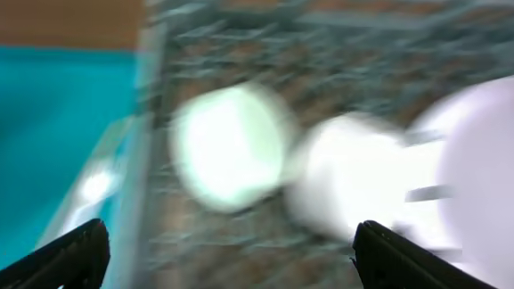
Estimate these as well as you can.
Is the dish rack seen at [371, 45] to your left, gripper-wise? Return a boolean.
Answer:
false
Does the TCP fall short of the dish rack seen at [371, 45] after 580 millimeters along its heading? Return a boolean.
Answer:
false
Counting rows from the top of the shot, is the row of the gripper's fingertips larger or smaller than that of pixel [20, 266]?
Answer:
smaller
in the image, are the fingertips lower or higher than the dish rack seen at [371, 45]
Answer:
lower
